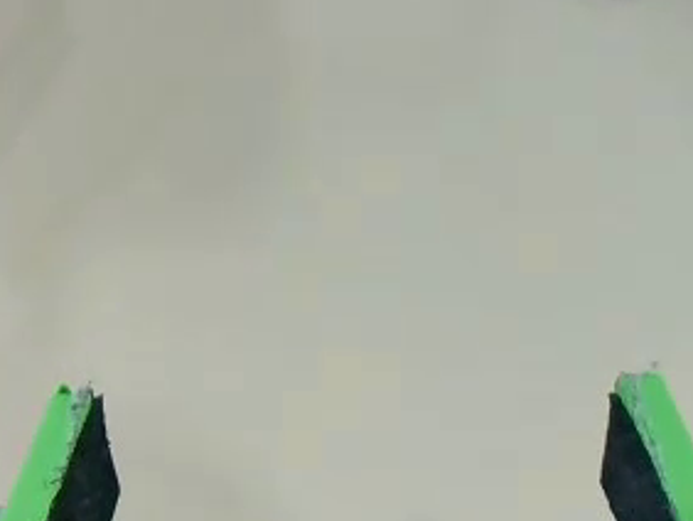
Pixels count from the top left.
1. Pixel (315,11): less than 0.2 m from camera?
no
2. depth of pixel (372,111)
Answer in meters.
0.357
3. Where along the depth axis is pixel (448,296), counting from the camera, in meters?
0.377
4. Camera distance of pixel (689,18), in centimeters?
35.8
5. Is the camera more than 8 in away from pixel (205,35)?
yes
